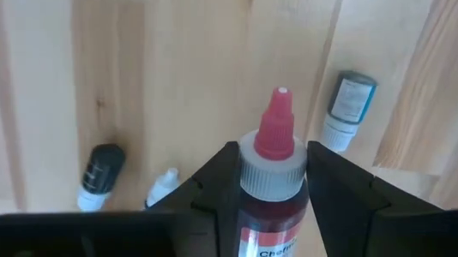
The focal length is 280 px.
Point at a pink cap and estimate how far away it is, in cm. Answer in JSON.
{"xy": [274, 144], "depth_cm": 9.3}
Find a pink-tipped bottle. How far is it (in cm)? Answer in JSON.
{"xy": [274, 192], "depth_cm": 9.3}
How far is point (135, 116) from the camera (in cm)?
16.0
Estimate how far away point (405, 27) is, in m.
0.140
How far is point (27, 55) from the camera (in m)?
0.148
